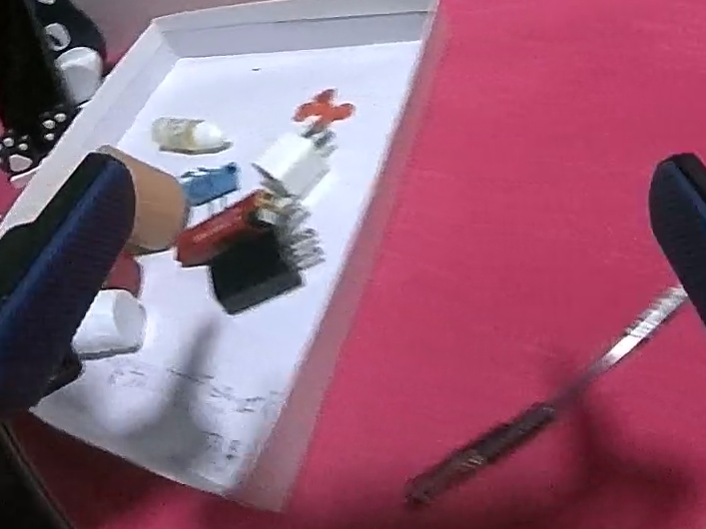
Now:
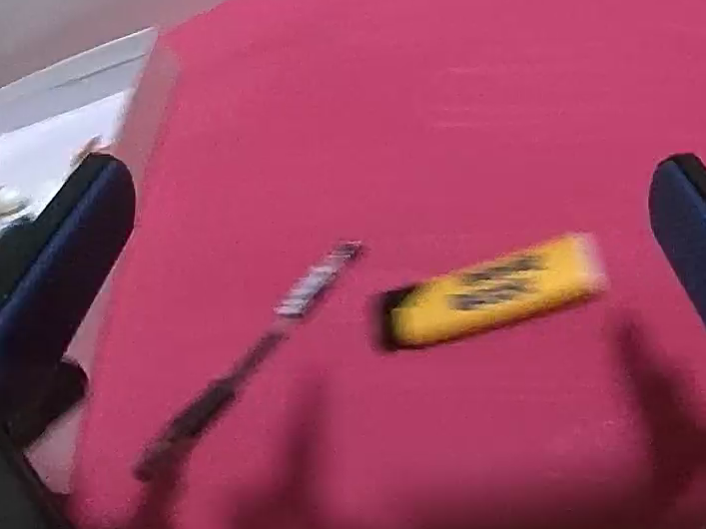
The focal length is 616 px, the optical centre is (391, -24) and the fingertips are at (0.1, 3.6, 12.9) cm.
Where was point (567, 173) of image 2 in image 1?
out of view
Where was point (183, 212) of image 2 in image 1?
[457, 197]
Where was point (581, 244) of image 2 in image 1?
out of view
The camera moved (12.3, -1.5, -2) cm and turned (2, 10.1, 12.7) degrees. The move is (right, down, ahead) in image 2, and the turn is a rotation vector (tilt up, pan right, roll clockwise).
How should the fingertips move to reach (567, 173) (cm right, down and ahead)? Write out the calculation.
Same point in image 1: out of view, so can't triangulate
Depth ~ 22.3 cm
Right of the camera ~ 6.8 cm
Down from the camera ~ 7.6 cm
From the fingertips = (right, down, depth) - fingertips = (6.8, 7.6, 22.3) - (0.1, 3.6, 12.9) = (6.7, 4.0, 9.4) cm
Would the fingertips close on that exact spot? no
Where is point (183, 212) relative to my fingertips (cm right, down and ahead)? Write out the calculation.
Same point in image 1: (457, 197)
Lens distortion: too large to triangulate
Depth ~ 30.8 cm
Right of the camera ~ -11.5 cm
Down from the camera ~ 13.0 cm
From the fingertips = (right, down, depth) - fingertips = (-11.5, 13.0, 30.8) - (0.1, 3.6, 12.9) = (-11.6, 9.4, 17.9) cm
Would the fingertips close on that exact spot? no
